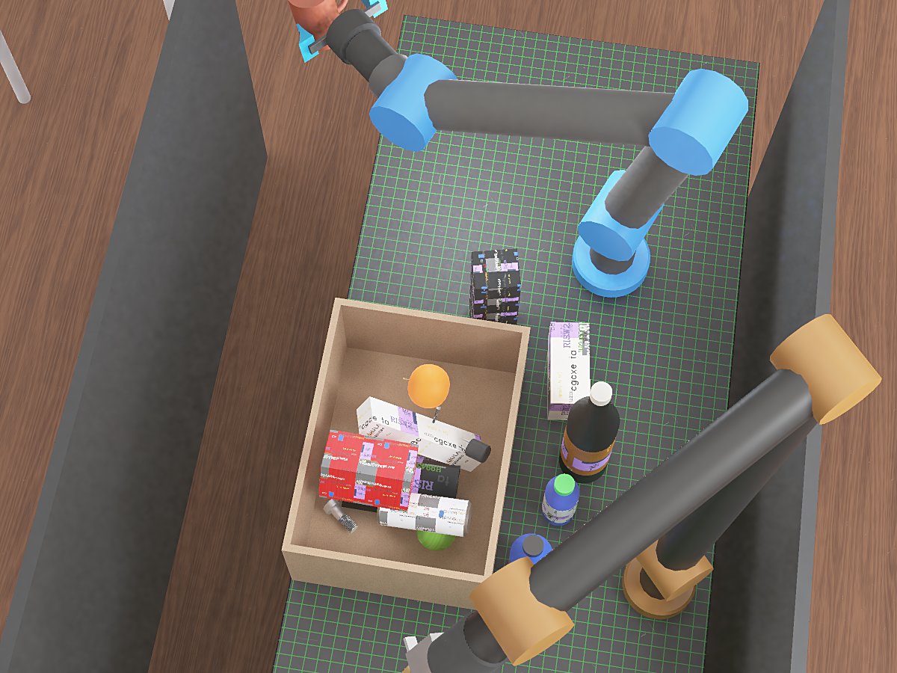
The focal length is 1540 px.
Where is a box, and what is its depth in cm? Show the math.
Pixel: (368, 470)
Edges: (321, 462), (413, 478)
Span in pixels = √((413 - 321)² + (478 - 462)²) = 93 px
Physical span ≈ 13.3 cm
Depth = focal length · physical span / span in pixels = 1540 · 13.3 / 93 = 220.2 cm
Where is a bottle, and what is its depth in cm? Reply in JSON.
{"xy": [560, 499], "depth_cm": 228.5}
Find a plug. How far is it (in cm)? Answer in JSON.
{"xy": [477, 450], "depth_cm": 230.1}
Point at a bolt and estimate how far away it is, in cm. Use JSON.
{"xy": [339, 514], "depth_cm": 236.3}
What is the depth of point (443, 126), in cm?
221.4
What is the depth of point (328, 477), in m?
2.21
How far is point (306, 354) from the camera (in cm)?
315.8
